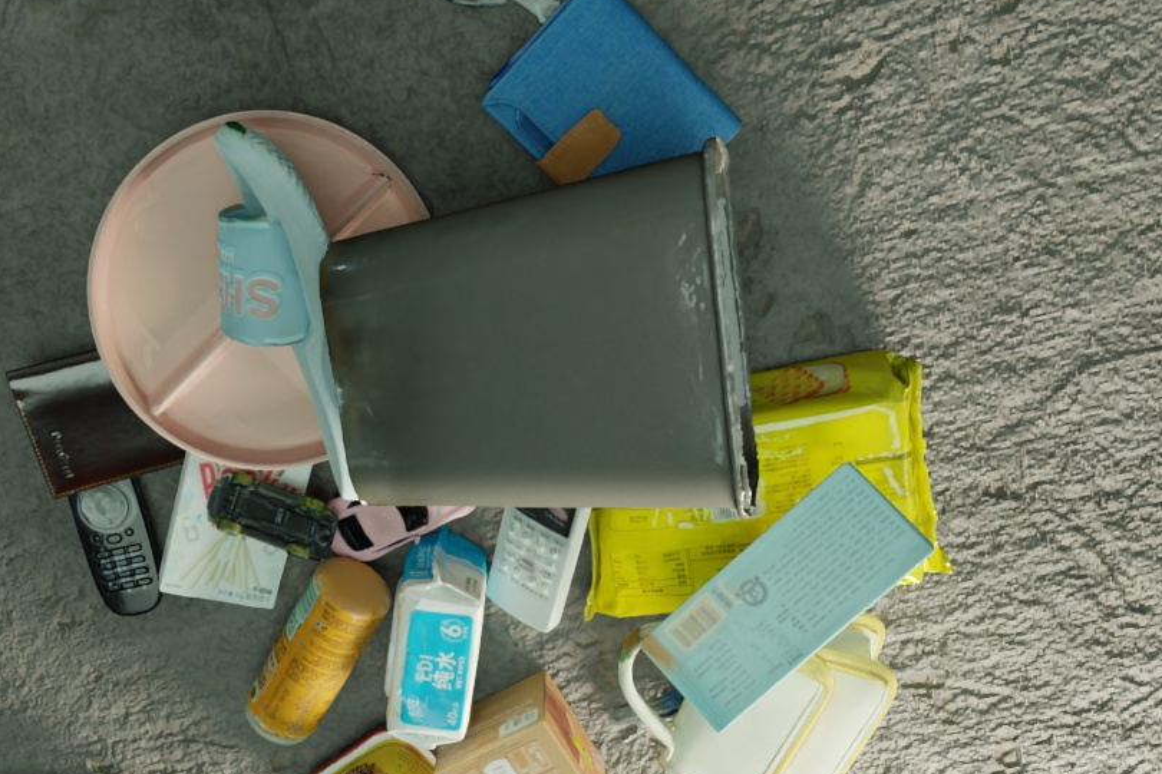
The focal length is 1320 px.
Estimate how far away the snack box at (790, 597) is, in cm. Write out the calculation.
Edges: (676, 690), (892, 504)
Physical size ~ 17.6 cm
Size in pixels = sqrt((892 - 676)**2 + (690 - 504)**2) = 285 px
Depth = focal length * physical size / size in pixels = 1320 * 17.6 / 285 = 81.5 cm
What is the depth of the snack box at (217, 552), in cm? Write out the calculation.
Edges: (267, 469), (236, 605)
Physical size ~ 9.8 cm
Size in pixels = sqrt((267 - 236)**2 + (605 - 469)**2) = 139 px
Depth = focal length * physical size / size in pixels = 1320 * 9.8 / 139 = 93.1 cm
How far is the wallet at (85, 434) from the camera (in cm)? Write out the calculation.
Edges: (50, 492), (185, 453)
Physical size ~ 9.7 cm
Size in pixels = sqrt((185 - 50)**2 + (492 - 453)**2) = 141 px
Depth = focal length * physical size / size in pixels = 1320 * 9.7 / 141 = 90.8 cm
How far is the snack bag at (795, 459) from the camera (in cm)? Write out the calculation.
Edges: (588, 524), (929, 480)
Physical size ~ 22.9 cm
Size in pixels = sqrt((929 - 588)**2 + (524 - 480)**2) = 344 px
Depth = focal length * physical size / size in pixels = 1320 * 22.9 / 344 = 87.9 cm
